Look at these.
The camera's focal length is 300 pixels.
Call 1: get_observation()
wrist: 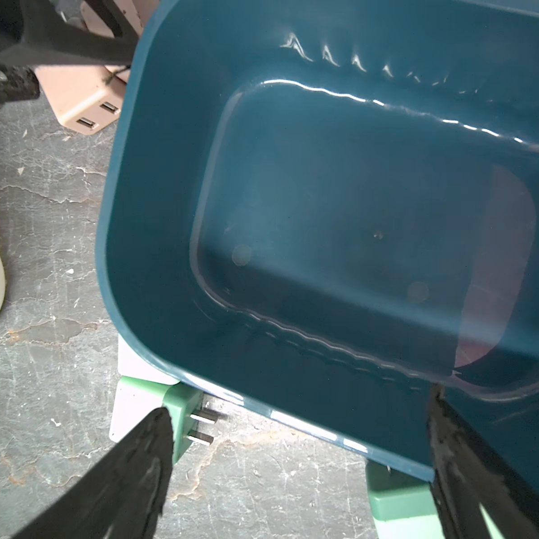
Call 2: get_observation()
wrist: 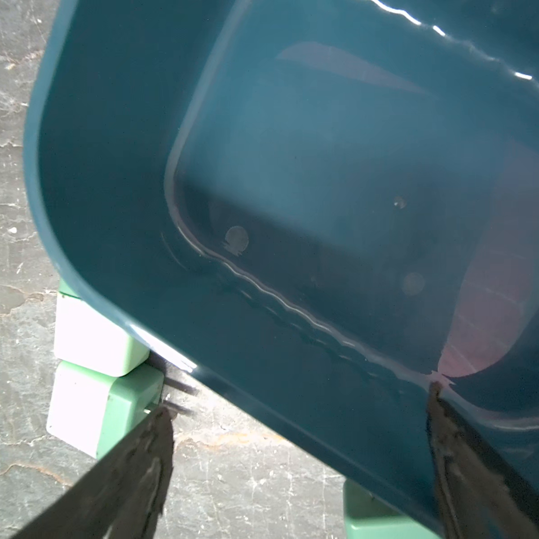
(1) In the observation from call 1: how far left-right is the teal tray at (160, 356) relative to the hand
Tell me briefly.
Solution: Maybe 0.060 metres to the left.
